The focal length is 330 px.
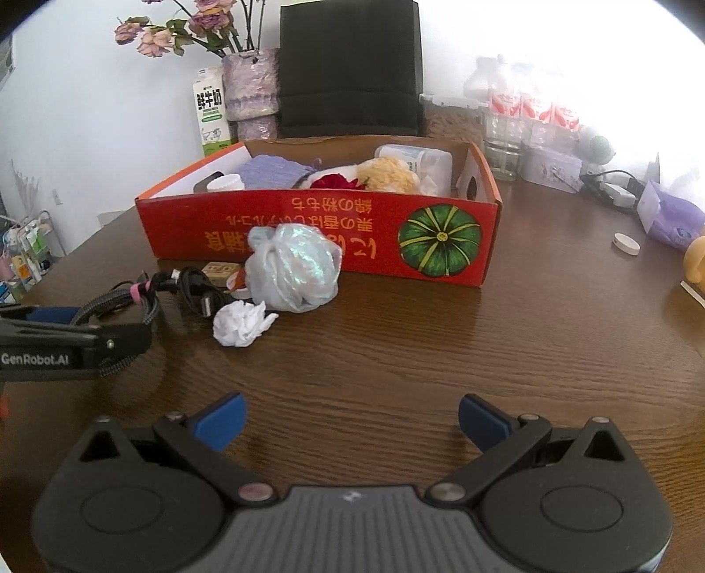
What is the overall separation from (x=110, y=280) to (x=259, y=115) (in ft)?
1.440

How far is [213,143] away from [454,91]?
0.524 meters

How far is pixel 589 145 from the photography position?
0.429 meters

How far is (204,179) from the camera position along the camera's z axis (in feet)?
1.143

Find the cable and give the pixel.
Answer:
[115,300]

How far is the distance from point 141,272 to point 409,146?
0.349 metres

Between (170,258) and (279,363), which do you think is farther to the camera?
(170,258)

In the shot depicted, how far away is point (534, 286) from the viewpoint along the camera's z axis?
241mm

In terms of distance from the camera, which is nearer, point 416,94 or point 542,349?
point 542,349

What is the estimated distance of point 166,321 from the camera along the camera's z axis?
0.228m

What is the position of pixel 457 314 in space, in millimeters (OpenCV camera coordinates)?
(72, -2, 219)

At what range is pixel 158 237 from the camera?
0.924ft

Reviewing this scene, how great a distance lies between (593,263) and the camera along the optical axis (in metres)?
0.270

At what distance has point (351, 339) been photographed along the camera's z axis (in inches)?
8.11

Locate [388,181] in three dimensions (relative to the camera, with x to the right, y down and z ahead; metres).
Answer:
(0.031, -0.121, 0.273)

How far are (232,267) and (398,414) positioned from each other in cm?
17.9

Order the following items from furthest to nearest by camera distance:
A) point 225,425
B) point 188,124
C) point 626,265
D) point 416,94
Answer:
point 188,124
point 416,94
point 626,265
point 225,425

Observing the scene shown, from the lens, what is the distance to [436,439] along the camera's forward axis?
15.1 cm
